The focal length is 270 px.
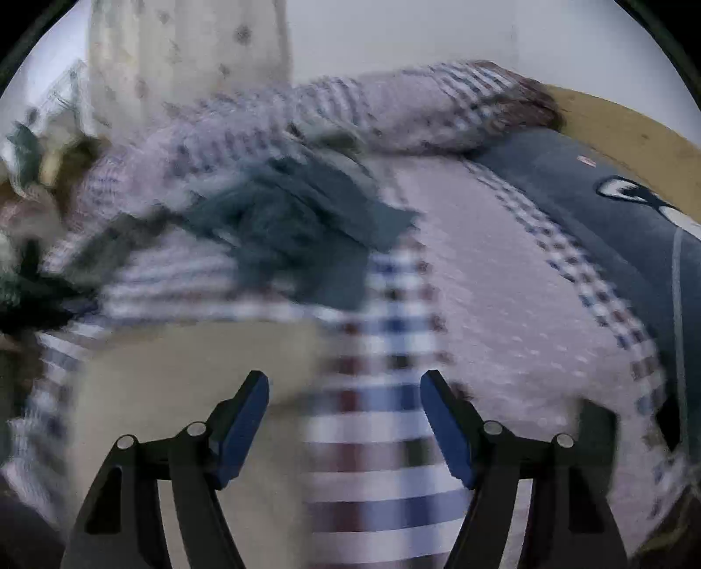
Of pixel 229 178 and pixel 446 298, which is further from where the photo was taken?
pixel 229 178

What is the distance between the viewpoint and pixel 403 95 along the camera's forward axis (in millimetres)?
577

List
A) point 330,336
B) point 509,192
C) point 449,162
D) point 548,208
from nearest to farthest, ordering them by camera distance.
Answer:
point 330,336, point 548,208, point 509,192, point 449,162

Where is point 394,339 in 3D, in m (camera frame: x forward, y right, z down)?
(0.270, 0.049, 0.036)

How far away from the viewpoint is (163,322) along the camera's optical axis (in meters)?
0.281

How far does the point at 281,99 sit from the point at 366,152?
354 millimetres

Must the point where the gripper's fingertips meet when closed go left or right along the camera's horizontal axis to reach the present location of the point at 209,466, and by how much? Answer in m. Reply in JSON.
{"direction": "left", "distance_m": 0.040}

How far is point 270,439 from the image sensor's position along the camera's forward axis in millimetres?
168

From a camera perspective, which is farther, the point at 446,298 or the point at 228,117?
the point at 228,117

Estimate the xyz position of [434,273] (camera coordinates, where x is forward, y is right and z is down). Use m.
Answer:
(0.338, 0.115, -0.039)

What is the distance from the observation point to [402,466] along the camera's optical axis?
168 millimetres

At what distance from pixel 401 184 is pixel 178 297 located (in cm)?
48.8

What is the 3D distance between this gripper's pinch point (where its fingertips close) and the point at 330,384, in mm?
100

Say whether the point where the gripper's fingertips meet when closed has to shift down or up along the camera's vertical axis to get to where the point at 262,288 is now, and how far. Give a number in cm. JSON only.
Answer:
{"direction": "up", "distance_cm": 5.6}

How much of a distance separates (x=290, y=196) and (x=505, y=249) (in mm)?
342

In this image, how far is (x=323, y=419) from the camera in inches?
7.73

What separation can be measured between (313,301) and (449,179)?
50.3cm

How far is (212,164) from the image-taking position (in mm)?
659

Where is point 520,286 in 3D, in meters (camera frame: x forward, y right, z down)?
(0.313, 0.239, -0.023)

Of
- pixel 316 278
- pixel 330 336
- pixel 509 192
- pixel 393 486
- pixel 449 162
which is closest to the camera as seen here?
pixel 393 486

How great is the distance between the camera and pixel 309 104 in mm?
614

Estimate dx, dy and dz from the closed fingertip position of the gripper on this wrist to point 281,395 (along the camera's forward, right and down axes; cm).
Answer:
(6.1, -5.0, 3.2)

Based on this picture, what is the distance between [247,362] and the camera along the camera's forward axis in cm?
21.0

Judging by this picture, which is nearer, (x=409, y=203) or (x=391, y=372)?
(x=391, y=372)

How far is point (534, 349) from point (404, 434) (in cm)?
17.1

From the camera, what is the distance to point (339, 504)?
150 mm

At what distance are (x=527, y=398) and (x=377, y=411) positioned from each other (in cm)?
13.9
